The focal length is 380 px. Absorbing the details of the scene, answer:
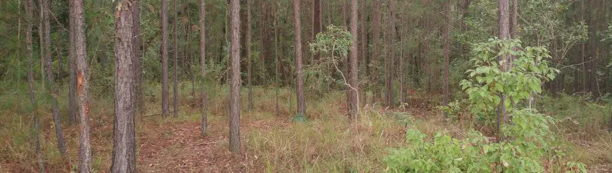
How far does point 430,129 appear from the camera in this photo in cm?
868

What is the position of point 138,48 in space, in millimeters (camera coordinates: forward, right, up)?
(11156, -4893, 1098)

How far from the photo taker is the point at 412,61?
1042 inches

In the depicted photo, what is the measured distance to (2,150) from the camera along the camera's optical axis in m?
7.64

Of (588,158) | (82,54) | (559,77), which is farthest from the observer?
(559,77)

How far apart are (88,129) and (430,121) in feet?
24.5

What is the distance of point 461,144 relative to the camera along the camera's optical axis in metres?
5.10

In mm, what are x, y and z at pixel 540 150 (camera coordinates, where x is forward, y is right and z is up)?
(4300, 2640, -726)

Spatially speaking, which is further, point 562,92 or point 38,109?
point 562,92

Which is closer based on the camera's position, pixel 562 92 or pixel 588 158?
pixel 588 158

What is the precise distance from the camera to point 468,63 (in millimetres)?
18690

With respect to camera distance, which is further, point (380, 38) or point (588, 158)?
point (380, 38)

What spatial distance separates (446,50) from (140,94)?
1176 centimetres

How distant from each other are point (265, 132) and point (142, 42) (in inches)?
372

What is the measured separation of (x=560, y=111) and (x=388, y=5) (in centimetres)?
933

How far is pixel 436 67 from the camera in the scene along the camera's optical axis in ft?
71.7

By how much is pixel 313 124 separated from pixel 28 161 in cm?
612

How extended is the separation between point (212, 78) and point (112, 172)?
9621 millimetres

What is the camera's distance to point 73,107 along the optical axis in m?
9.91

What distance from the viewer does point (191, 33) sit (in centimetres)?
1652

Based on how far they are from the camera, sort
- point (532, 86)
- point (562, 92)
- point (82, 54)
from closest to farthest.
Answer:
point (532, 86), point (82, 54), point (562, 92)

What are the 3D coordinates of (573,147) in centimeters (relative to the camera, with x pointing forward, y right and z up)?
(859, 602, -138)

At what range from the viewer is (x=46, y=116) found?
399 inches
